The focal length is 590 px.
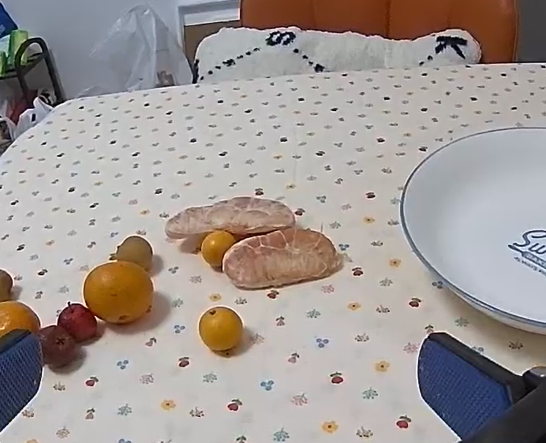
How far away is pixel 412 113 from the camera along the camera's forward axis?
54.8 cm

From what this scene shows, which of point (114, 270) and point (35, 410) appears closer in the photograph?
point (35, 410)

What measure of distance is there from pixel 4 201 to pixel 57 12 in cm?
161.3

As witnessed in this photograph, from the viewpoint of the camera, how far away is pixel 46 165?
0.566 m

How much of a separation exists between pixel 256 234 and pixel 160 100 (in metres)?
0.316

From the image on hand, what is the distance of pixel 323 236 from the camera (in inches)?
15.30

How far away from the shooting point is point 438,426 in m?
0.278

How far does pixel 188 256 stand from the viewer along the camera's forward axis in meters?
0.418

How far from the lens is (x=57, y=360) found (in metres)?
0.337

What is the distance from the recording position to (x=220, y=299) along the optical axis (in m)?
0.376

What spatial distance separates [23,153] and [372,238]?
0.399 m

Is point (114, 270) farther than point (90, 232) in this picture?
No

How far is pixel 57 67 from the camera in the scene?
2002 mm

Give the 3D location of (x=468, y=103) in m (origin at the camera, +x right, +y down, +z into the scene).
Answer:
(0.195, -0.115, 0.555)

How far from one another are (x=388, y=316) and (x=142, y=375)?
0.149m

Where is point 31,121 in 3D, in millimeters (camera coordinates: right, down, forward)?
(-692, -284, 1577)

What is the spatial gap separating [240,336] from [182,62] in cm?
159.3

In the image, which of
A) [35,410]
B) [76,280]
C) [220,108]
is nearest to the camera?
[35,410]

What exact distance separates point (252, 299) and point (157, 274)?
0.076 metres

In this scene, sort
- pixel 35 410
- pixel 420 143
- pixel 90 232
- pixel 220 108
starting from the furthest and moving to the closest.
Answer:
pixel 220 108 > pixel 420 143 > pixel 90 232 > pixel 35 410

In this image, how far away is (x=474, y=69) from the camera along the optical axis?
0.620 meters

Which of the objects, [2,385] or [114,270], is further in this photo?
[114,270]

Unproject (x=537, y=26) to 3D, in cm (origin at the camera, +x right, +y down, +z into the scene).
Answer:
(88.4, -63.0, 173.5)
